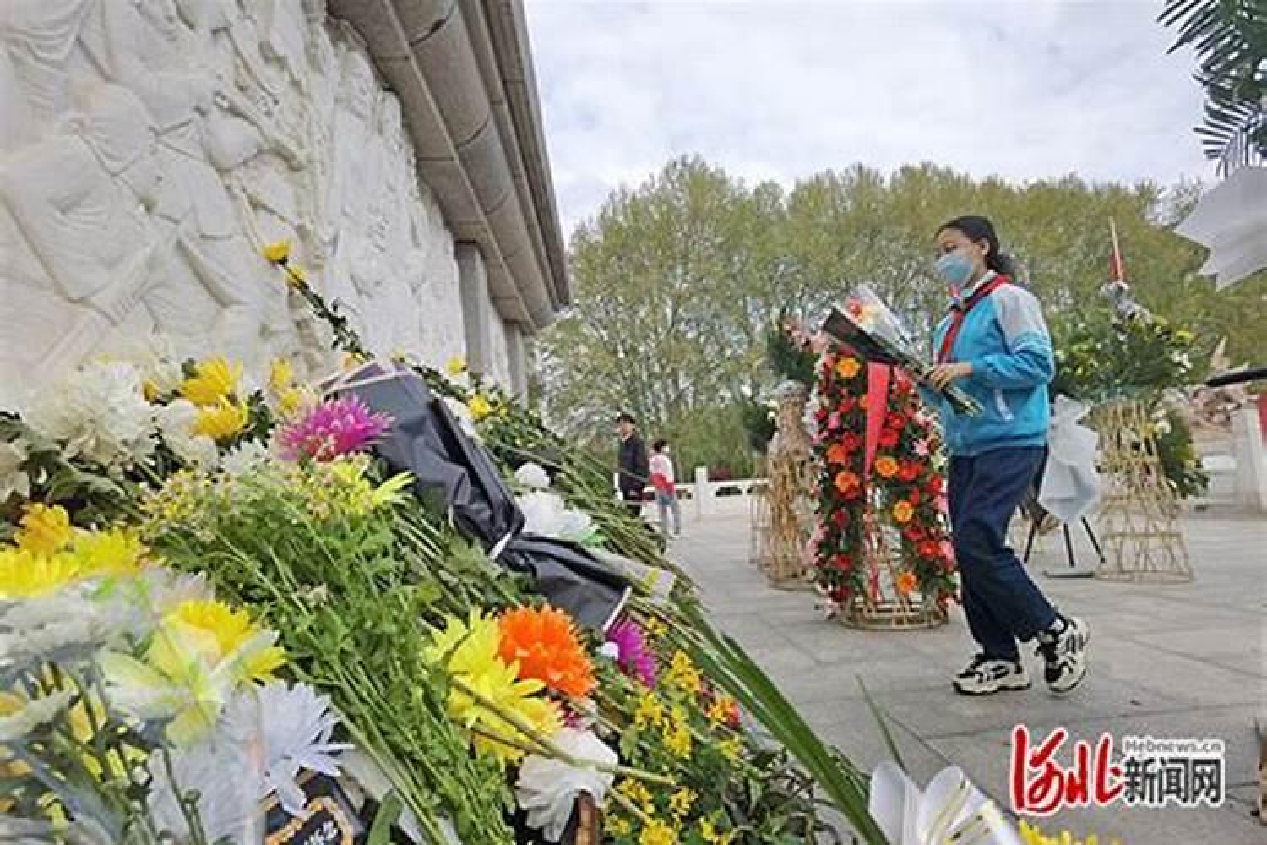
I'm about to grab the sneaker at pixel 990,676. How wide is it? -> Approximately 0.11 metres.
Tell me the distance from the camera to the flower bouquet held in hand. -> Somewhere near 3.96 metres.
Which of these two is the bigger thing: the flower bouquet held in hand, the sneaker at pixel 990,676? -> The flower bouquet held in hand.
